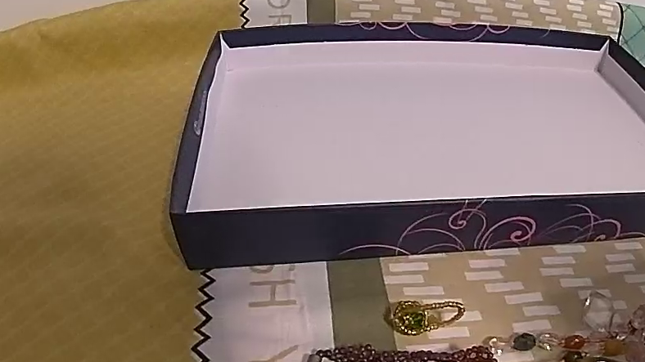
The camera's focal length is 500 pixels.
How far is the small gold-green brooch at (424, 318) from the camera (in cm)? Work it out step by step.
Actual size ~ 2.9 cm
Opposite edges: (385, 318), (458, 319)
Size in pixels = sqrt((458 - 385)**2 + (319 - 318)**2) = 73 px
Depth = focal length * actual size / size in pixels = 500 * 2.9 / 73 = 19.9 cm
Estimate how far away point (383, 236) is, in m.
0.201
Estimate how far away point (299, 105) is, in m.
0.291
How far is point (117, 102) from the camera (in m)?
0.315
